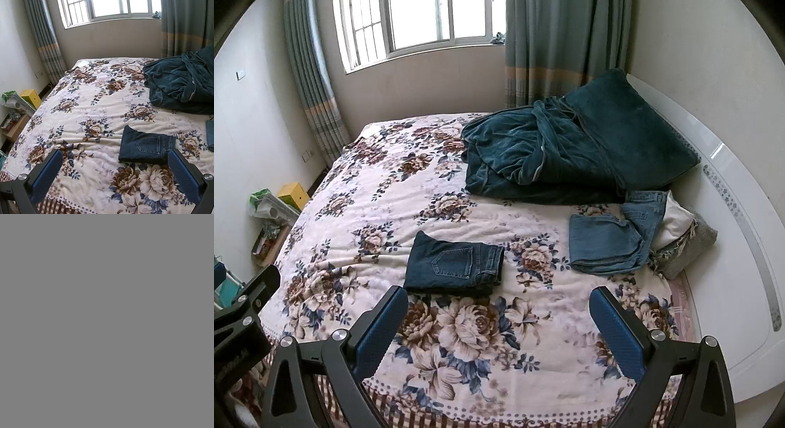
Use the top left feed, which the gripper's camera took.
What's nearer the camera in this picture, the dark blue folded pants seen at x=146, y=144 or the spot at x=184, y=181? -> The spot at x=184, y=181
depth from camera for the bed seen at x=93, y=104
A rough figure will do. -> 97 centimeters
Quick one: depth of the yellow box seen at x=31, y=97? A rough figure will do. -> 160 centimeters
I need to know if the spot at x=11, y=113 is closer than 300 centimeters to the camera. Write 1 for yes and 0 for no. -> 1
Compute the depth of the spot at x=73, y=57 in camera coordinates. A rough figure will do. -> 195 centimeters
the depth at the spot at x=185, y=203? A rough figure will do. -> 38 centimeters
